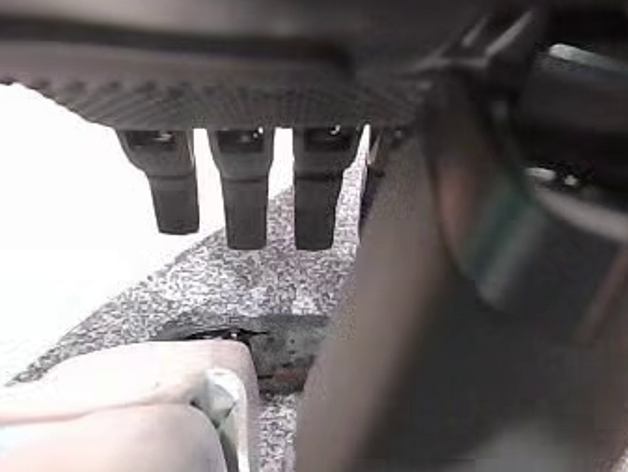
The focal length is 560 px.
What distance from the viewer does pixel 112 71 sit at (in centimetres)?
6.0

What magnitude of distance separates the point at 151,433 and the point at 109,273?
354 millimetres

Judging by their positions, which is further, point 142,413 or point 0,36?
point 142,413

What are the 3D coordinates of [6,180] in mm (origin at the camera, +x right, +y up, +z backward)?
(-281, 51, -494)

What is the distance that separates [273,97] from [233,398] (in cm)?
18.5

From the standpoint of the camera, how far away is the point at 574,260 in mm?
48

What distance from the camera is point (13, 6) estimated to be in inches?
2.04

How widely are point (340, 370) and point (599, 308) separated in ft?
0.10

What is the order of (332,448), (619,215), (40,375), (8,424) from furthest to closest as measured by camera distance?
(40,375) → (8,424) → (332,448) → (619,215)

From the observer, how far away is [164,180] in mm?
150

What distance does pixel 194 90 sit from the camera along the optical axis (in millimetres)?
68

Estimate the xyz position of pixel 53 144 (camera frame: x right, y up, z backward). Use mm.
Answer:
(-242, 84, -508)

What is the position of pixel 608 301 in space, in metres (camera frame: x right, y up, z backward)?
(0.024, -0.006, -0.049)

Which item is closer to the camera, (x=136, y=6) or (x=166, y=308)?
(x=136, y=6)

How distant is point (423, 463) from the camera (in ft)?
0.20

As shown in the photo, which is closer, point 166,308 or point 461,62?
point 461,62

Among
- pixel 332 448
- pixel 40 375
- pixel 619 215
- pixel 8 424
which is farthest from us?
pixel 40 375

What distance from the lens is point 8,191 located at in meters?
0.49

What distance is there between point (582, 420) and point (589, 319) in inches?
0.50

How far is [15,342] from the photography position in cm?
46.6

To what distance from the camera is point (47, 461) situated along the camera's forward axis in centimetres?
13.0

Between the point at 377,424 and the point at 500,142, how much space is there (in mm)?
32
